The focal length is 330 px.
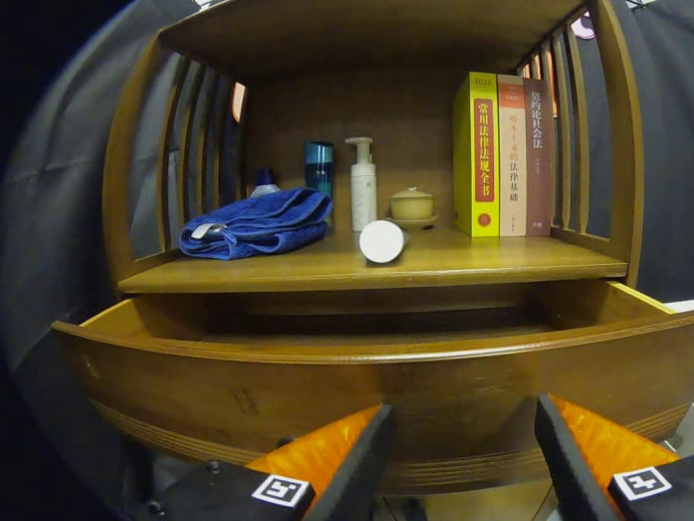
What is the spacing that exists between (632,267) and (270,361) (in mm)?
294

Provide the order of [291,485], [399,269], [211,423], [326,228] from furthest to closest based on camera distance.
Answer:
[326,228] > [399,269] > [211,423] > [291,485]

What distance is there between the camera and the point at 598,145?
1.899ft

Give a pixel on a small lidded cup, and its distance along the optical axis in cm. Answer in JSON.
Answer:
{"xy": [412, 204], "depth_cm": 50.6}

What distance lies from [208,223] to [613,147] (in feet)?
1.555

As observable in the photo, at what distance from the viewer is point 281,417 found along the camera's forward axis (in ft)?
0.500

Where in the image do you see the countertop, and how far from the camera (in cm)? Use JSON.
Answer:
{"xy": [472, 261], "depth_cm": 27.0}

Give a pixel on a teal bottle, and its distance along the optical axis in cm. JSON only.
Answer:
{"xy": [320, 166], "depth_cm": 54.4}

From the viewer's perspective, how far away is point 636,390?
111 mm

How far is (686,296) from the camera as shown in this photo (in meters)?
0.615

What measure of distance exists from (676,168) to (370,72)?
3.062ft

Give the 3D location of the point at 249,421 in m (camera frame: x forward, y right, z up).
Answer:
(0.159, -0.064, -0.099)

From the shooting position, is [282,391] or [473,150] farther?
[473,150]

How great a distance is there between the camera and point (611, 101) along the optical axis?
198mm

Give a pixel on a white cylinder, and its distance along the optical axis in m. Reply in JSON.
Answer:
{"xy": [380, 241], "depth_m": 0.288}

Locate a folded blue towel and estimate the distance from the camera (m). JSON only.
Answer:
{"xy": [254, 224], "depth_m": 0.388}

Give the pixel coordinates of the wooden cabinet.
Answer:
(374,7)

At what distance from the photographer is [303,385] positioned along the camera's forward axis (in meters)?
0.144

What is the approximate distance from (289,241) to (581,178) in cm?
35.3

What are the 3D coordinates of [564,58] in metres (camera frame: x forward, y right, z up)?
(0.302, 0.264, 0.346)

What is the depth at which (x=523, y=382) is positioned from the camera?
0.402 feet

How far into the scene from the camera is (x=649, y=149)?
0.594 metres

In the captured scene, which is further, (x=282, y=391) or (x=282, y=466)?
(x=282, y=391)
